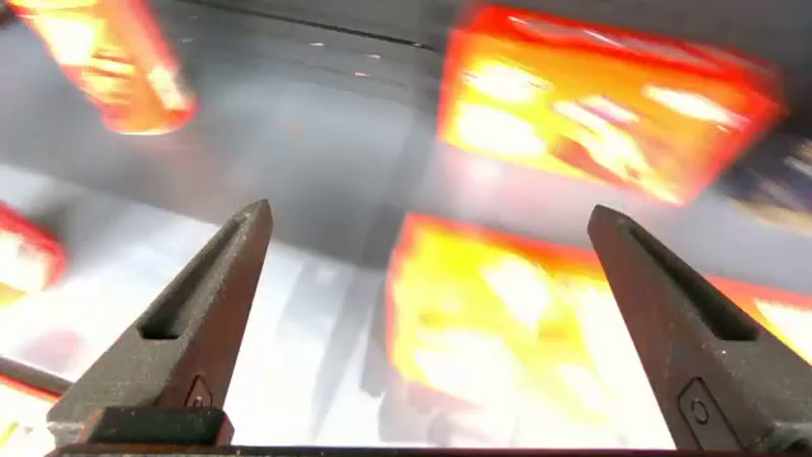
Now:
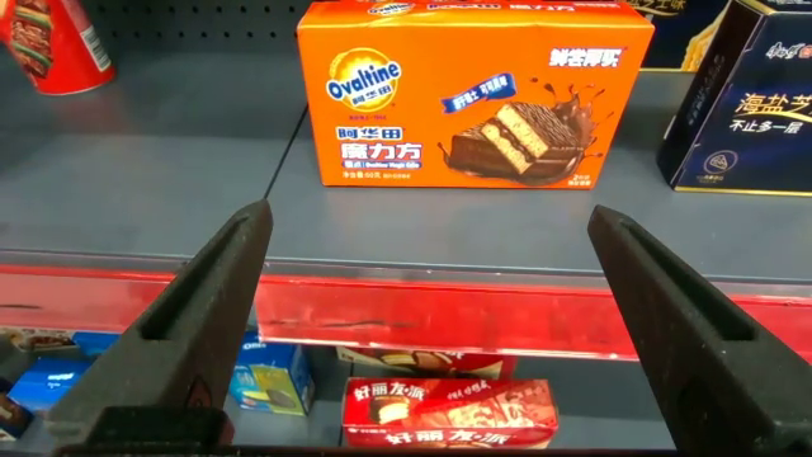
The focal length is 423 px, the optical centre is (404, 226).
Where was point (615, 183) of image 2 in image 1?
hidden
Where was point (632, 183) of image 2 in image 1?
hidden
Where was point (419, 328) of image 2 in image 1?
out of view
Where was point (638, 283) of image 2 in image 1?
on the gripper
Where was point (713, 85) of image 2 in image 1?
out of view
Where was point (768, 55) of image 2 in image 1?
out of view
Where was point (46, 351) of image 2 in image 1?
hidden
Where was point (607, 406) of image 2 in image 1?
out of view
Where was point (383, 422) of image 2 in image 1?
out of view
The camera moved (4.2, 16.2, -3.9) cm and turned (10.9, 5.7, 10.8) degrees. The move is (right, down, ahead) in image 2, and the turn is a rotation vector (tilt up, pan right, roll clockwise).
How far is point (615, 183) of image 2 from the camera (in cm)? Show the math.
Match in image 1: hidden, so can't triangulate
Depth by eye: about 28.2 cm
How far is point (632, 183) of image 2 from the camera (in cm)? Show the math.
Match in image 1: hidden, so can't triangulate
Depth by eye: about 28.1 cm
